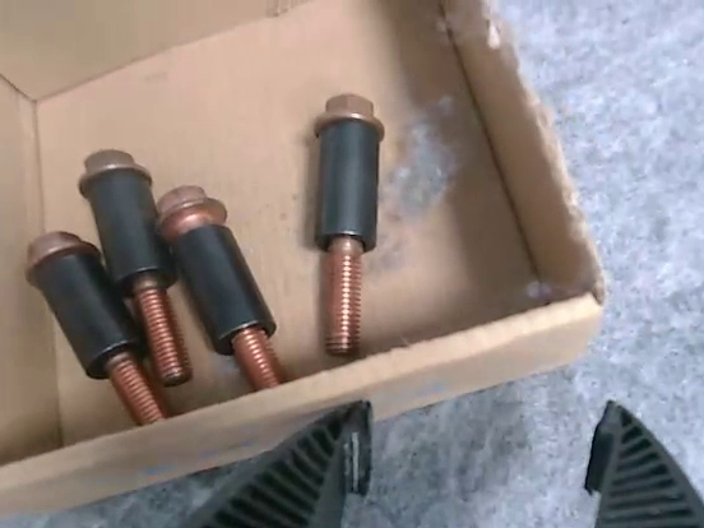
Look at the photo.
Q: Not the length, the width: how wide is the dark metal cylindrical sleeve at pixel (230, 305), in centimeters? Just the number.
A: 1.7
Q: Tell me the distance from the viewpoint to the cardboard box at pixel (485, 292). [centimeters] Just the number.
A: 16.1
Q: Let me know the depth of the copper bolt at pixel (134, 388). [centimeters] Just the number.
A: 16.0
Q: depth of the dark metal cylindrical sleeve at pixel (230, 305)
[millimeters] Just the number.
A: 156
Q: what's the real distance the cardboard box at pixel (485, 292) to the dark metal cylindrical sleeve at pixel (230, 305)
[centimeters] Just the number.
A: 7.0
